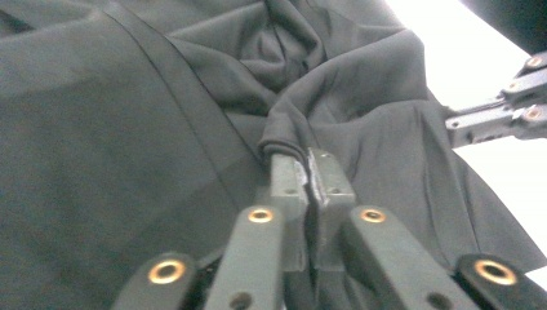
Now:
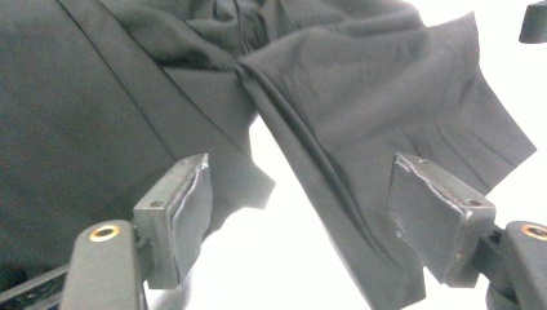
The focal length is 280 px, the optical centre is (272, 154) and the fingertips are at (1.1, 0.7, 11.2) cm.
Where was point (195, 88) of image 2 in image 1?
[251, 135]
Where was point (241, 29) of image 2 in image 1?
[287, 71]
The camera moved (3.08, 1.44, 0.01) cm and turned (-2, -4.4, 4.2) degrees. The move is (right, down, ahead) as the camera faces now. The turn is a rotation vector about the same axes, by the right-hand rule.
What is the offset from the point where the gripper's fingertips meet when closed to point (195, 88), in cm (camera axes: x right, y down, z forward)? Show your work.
Same point in image 1: (251, 135)
Lens distortion: small
Without the rotation = (251, 135) rotated by (2, 4.4, -4.2) degrees = (271, 126)
Shift in x = 271 - 195 = 76 px
Pixels from centre = 271 - 272 = -1 px
Depth = (focal length * move right - pixels from centre * move ahead) / shift = (280 * 3.08 - (-1) * 0.01) / 76 = (862.4 - (-0.01)) / 76 = 862.41 / 76 = 11.3 cm
Right of the camera = (x - centre x) * depth / focal length = (195 - 272) * 11.3 / 280 = -3.1 cm
Down from the camera = (y - centre y) * depth / focal length = (88 - 154) * 11.3 / 280 = -2.7 cm
From the fingertips = (right, down, depth) - fingertips = (-3.1, -2.7, 11.3) - (1.1, 0.7, 11.2) = (-4.2, -3.4, 0.1) cm
Between the fingers? no
